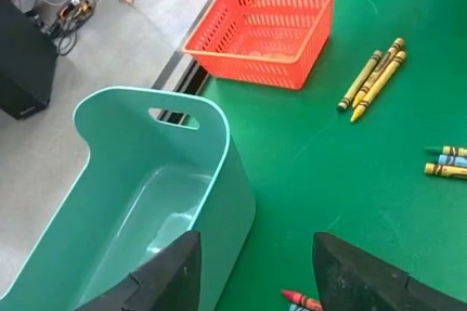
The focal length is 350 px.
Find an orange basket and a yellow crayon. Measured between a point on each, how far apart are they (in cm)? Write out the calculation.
Orange basket: at (258, 37), depth ≈ 45.3 cm
Yellow crayon: at (453, 171), depth ≈ 28.4 cm
Offset across the image ≈ 23.1 cm
Depth offset = 45.3 - 28.4 = 16.9 cm
Total distance = sqrt(offset across the image^2 + depth offset^2) = sqrt(23.1^2 + 16.9^2) = 28.6 cm
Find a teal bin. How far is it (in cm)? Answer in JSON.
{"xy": [161, 186], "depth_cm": 39.9}
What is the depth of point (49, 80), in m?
2.341
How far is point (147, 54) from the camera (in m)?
2.083
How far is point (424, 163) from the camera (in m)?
0.302
